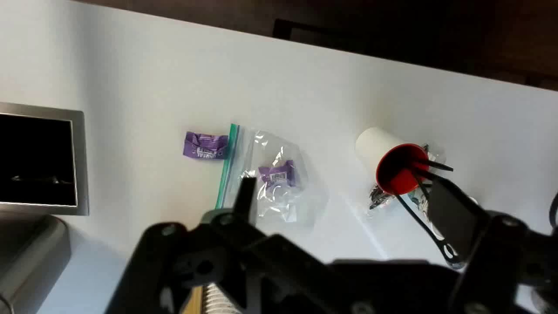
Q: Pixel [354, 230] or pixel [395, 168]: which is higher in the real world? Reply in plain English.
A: It's pixel [395, 168].
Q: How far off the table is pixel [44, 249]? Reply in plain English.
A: It's 6.5 cm up.
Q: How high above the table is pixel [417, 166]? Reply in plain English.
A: It's 7.7 cm up.
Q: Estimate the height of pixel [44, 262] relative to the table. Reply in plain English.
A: Its height is 7.7 cm.
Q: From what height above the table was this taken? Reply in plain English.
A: The camera is at 51.5 cm.
